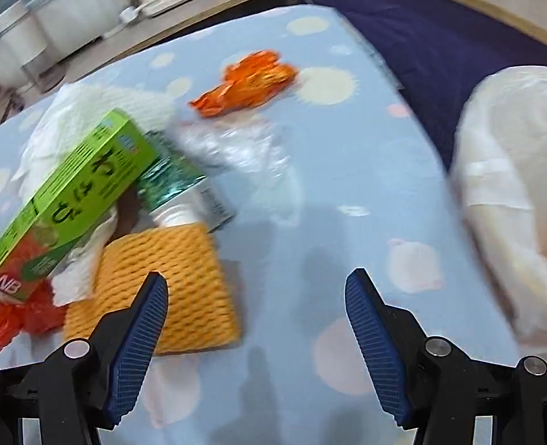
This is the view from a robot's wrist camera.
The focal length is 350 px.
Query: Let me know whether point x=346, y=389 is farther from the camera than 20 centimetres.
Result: No
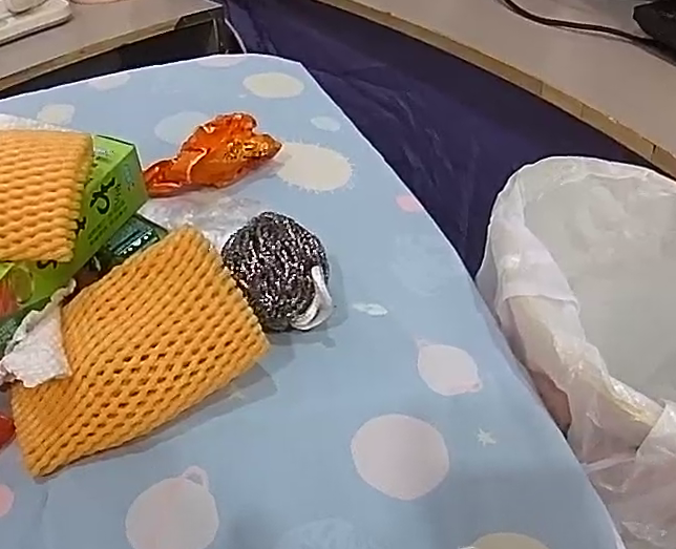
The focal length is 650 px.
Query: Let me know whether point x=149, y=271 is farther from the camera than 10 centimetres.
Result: Yes
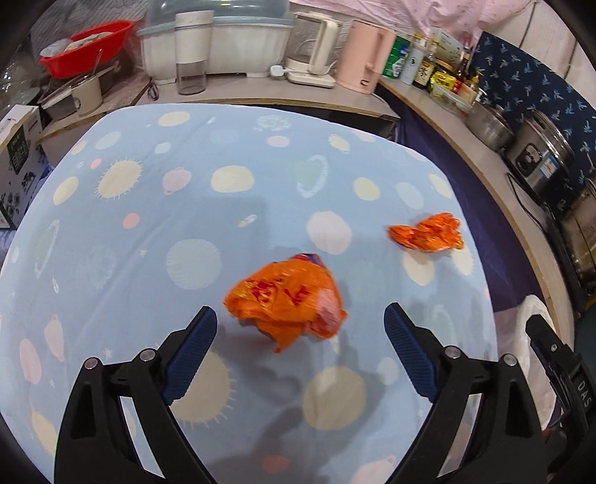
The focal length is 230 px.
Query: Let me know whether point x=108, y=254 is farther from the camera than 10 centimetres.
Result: Yes
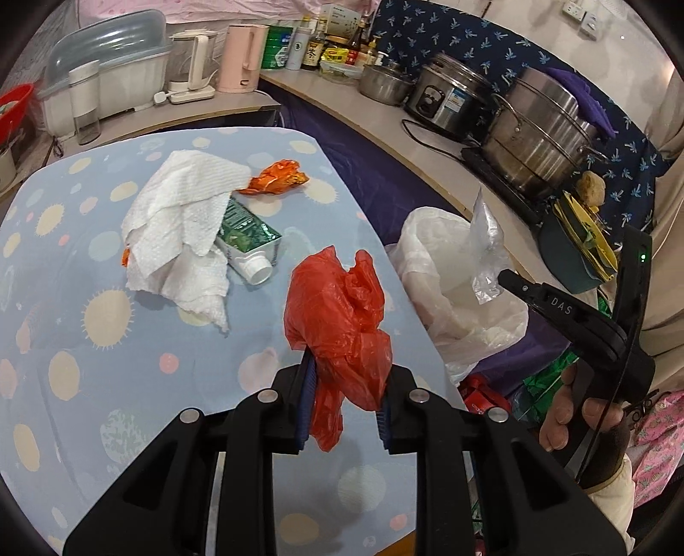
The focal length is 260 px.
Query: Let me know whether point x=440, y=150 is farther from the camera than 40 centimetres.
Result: Yes
